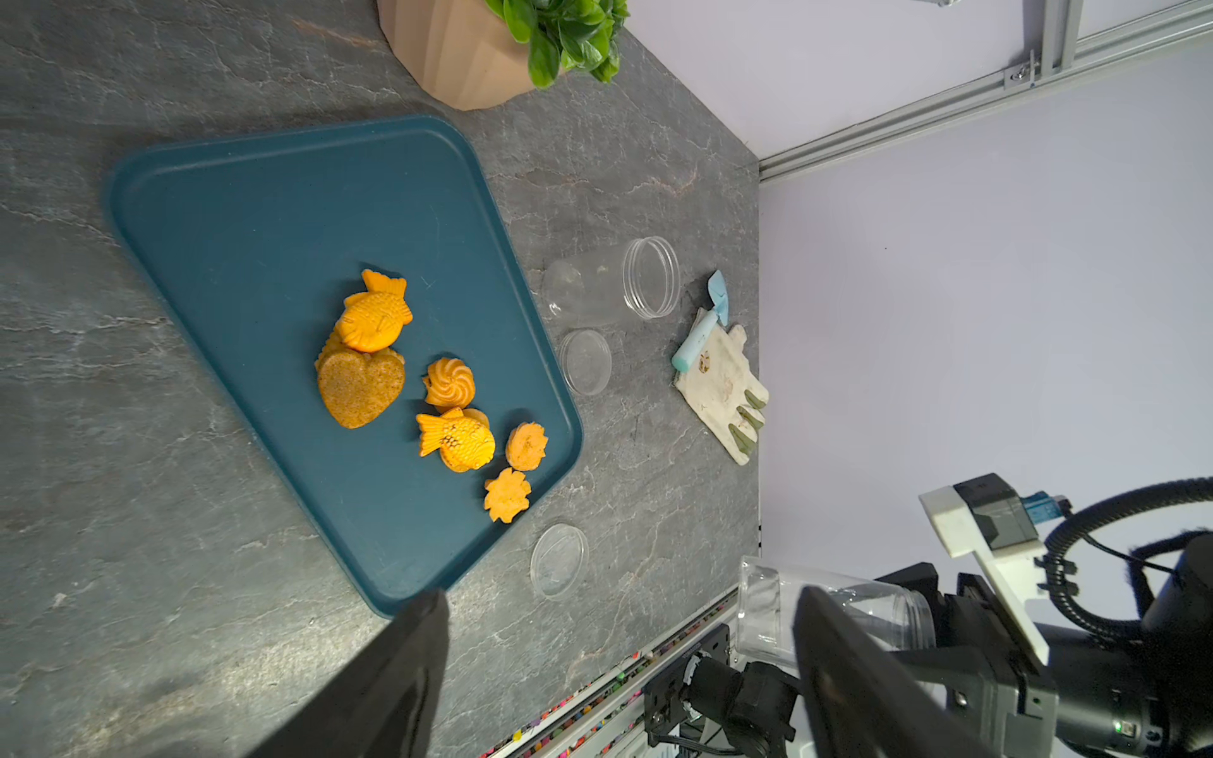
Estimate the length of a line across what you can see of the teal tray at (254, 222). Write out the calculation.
Real size ≈ 21.9 cm
Edge pixels: (237, 407), (503, 226)
Apparent size = √((503 − 237)² + (407 − 226)²) = 322 px
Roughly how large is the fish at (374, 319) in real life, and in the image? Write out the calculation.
Real size ≈ 5.4 cm
Edge pixels: (364, 352), (389, 277)
Apparent size = √((389 − 364)² + (352 − 277)²) = 79 px
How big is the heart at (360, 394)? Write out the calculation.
Real size ≈ 4.6 cm
Edge pixels: (359, 426), (362, 353)
Apparent size = √((362 − 359)² + (426 − 353)²) = 73 px
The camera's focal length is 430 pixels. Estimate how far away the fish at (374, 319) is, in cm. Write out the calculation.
Depth = focal length × real size ÷ apparent size = 430 × 5.4 ÷ 79 = 29.4 cm
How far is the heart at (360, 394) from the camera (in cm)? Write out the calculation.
Depth = focal length × real size ÷ apparent size = 430 × 4.6 ÷ 73 = 27.1 cm
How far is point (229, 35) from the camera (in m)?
0.24
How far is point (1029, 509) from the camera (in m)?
0.22
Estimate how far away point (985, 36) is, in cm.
53.6
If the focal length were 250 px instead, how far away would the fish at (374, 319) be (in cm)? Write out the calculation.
Depth = focal length × real size ÷ apparent size = 250 × 5.4 ÷ 79 = 17.1 cm
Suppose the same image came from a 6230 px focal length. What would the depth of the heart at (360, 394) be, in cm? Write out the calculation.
Depth = focal length × real size ÷ apparent size = 6230 × 4.6 ÷ 73 = 392.6 cm
